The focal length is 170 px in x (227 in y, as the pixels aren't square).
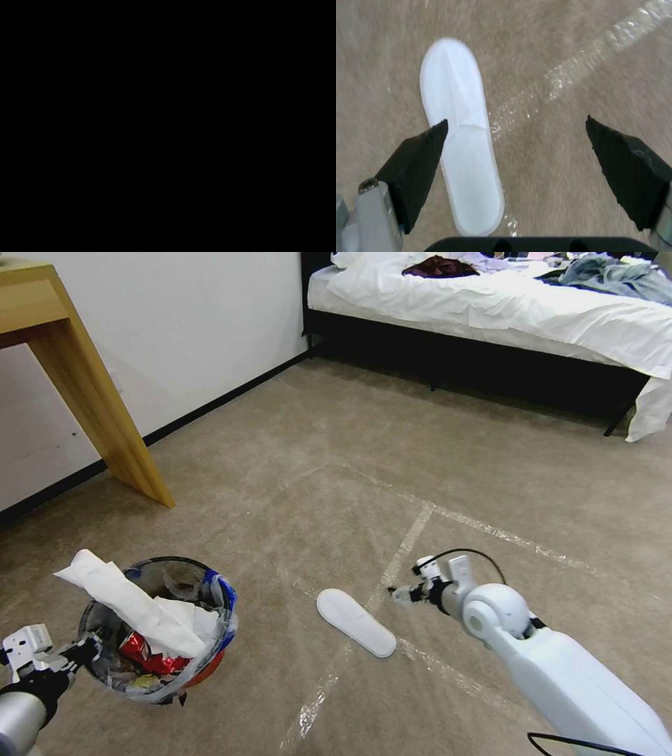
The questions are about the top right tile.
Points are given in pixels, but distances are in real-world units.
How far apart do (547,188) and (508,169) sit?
0.08 m

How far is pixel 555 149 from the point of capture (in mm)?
322

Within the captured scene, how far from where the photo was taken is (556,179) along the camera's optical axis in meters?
0.32

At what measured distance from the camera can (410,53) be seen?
285 millimetres

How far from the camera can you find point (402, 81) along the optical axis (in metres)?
0.28

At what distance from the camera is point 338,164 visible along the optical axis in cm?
27.6

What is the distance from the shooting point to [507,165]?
0.31 metres

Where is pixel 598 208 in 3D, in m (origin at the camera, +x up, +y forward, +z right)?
(-0.113, 0.310, 0.171)

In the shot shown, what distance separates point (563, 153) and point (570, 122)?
0.153ft

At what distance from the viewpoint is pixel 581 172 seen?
1.058 feet

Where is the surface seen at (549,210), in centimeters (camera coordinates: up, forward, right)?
(-11.5, 31.0, 8.1)

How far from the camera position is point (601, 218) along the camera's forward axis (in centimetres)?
30.5

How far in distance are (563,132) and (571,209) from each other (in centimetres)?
10.6

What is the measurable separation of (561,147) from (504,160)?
0.370 feet

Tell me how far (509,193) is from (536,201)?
0.170ft

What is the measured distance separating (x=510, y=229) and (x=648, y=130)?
300 mm

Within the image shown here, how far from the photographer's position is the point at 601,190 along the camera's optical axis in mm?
319

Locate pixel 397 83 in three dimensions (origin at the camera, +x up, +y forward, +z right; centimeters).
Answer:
(5.4, 28.3, -18.1)
